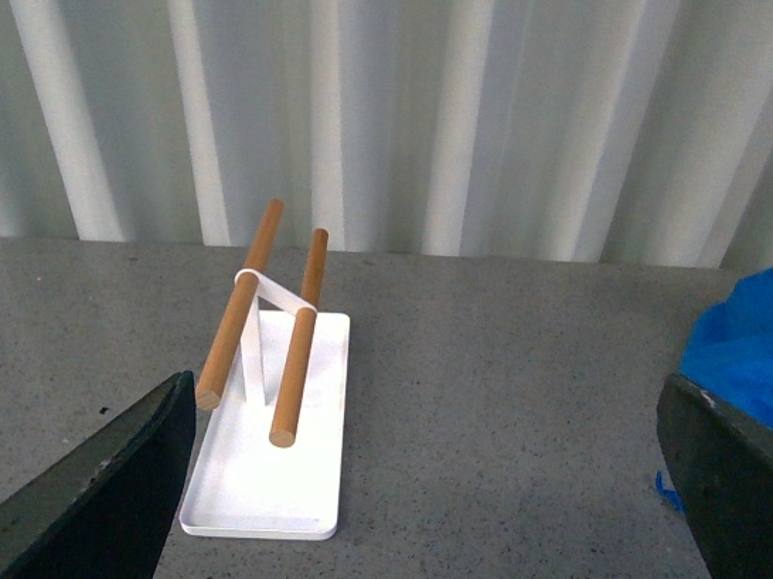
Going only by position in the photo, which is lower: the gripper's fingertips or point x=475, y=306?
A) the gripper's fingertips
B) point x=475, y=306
A) the gripper's fingertips

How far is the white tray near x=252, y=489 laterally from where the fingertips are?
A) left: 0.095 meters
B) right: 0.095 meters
A) left: 0.095 meters

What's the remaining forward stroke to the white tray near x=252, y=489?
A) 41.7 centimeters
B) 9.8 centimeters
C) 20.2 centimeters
C) 20.2 centimeters

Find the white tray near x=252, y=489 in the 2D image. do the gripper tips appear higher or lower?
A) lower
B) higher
B) higher

